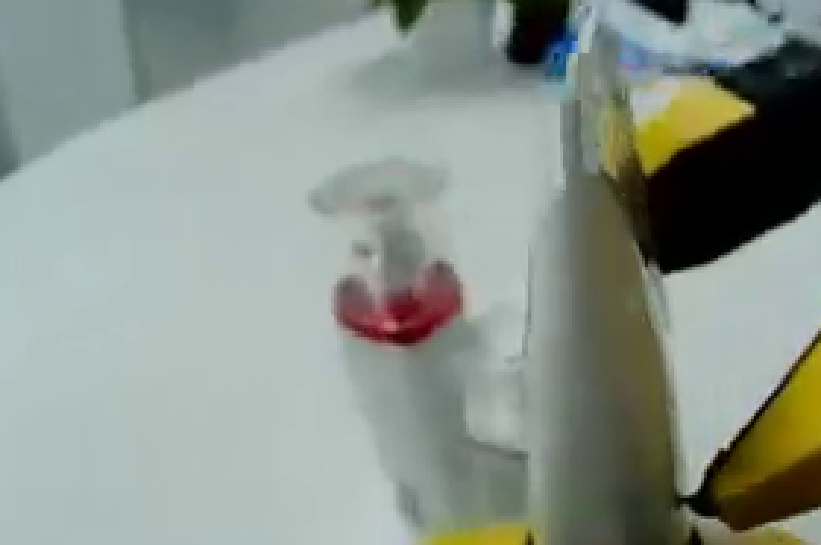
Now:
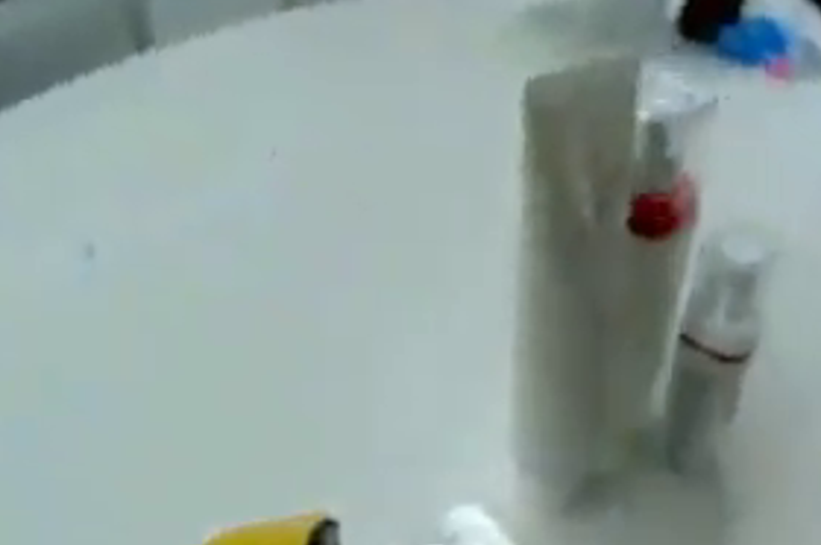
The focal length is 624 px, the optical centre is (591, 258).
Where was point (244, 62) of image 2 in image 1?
[86, 177]
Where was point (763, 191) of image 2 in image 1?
hidden
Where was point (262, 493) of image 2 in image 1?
out of view
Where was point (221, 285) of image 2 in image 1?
[72, 429]
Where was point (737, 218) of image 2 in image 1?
hidden
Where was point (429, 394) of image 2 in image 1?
[271, 515]
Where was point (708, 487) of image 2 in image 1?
out of view
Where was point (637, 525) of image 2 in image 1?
out of view
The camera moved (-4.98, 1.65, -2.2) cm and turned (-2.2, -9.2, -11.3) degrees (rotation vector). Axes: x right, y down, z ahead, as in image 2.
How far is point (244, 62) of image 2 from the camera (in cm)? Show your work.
Match in image 1: (86, 177)
Lens distortion: too large to triangulate
Depth ≈ 72.7 cm
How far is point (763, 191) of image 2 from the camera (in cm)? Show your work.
Match in image 1: hidden, so can't triangulate
Depth ≈ 53.4 cm
